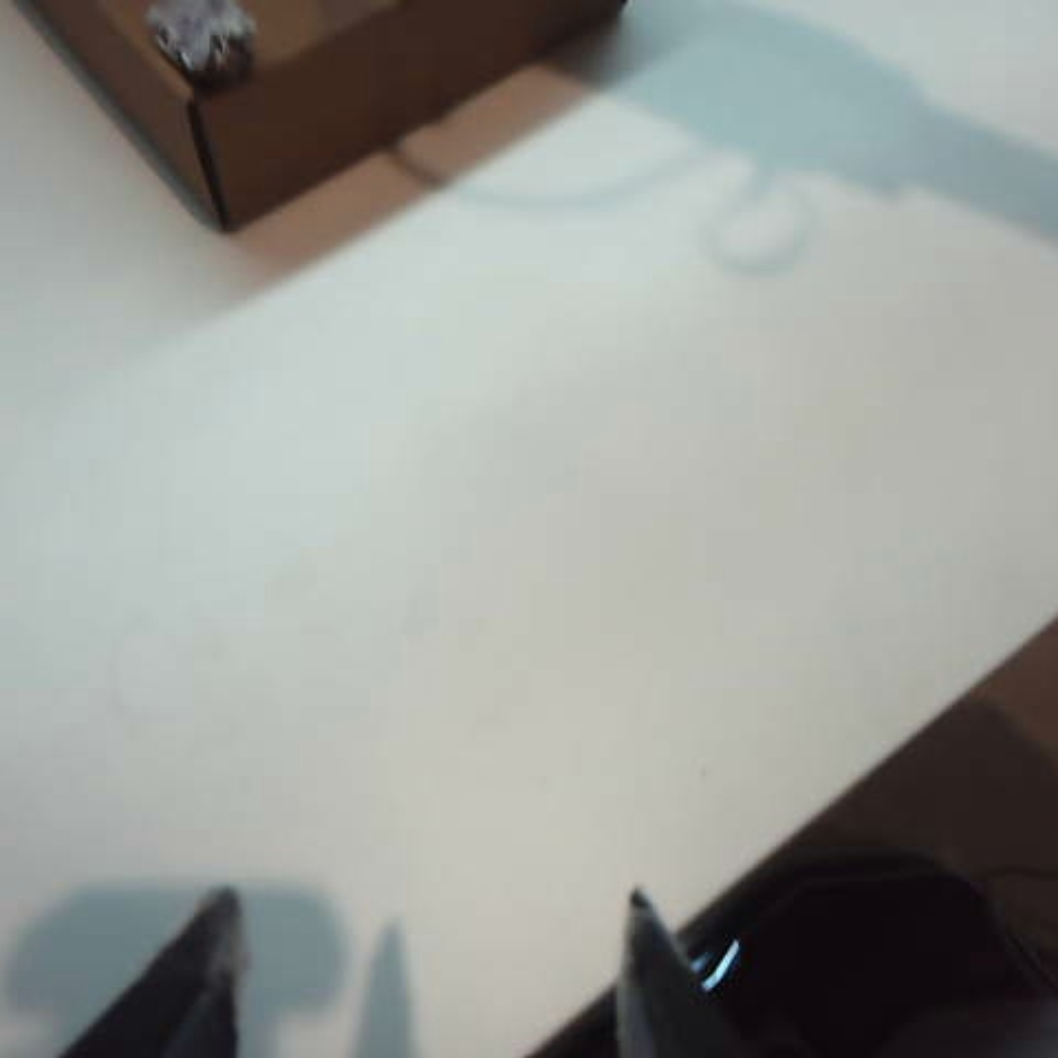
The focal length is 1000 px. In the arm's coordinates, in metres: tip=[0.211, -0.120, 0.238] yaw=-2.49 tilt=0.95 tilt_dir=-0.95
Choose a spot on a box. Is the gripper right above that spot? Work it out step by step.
Box: at (347, 76)
Spot straight below the gripper: (455, 985)
Offset right in the picture ≈ -0.054 m
Offset up in the picture ≈ 0.292 m
Picture right, in the arm's axes = (cos(yaw), sin(yaw)) = (cos(-2.49), sin(-2.49)) = (-0.795, -0.606)
Picture up, in the arm's axes = (-sin(yaw), cos(yaw)) = (0.606, -0.795)
Move = offset right × picture right + offset up × picture up = -0.054 × (-0.795, -0.606) + 0.292 × (0.606, -0.795) = (0.220, -0.199) m
Target = tip + move = (0.211, -0.120) + (0.220, -0.199) = (0.431, -0.319) m
Length of the move = √(0.220² + (-0.199)²) = 0.297 m
Lined up (within 0.02 m)? 0.297 ≥ 0.02, so no
